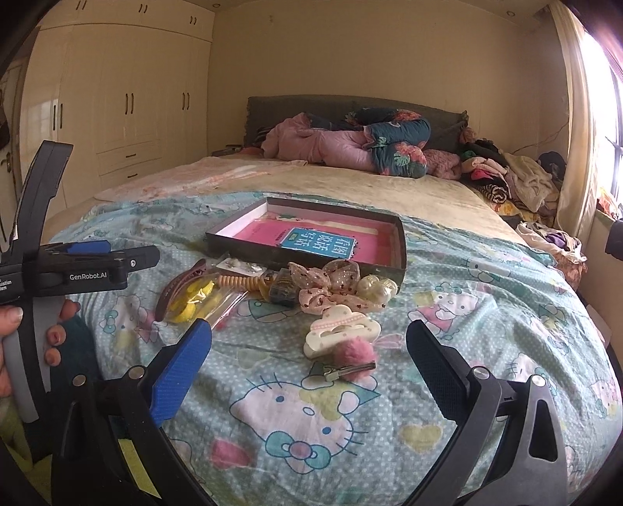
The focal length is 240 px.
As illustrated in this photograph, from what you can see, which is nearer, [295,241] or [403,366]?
[403,366]

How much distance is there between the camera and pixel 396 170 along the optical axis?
1.211 meters

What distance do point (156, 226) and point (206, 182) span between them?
454 mm

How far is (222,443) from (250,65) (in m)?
3.088

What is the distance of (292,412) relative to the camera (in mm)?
166

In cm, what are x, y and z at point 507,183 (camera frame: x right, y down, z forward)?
(140.1, -51.0, 120.0)

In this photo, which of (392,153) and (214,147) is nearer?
(392,153)

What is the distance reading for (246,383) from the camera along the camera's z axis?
0.184 meters

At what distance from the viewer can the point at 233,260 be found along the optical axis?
327 millimetres

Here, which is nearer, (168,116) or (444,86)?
(444,86)

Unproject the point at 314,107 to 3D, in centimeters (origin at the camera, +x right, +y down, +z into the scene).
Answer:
(5.4, -140.7, 195.8)

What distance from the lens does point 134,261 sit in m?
0.148

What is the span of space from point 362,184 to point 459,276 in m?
0.685

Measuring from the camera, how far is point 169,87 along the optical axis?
1801 millimetres

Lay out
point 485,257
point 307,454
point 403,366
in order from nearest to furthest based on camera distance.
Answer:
1. point 307,454
2. point 403,366
3. point 485,257

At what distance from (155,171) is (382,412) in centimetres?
277.3

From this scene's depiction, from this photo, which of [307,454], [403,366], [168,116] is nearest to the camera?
[307,454]

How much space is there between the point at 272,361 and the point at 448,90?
2.571 metres

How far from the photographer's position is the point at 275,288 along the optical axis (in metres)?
0.271

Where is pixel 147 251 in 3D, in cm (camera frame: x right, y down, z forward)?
(-13.4, -0.4, 16.5)

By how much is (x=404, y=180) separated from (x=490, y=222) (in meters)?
0.561

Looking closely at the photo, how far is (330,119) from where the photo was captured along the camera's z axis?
1.927 m

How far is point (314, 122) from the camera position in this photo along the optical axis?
1851 millimetres
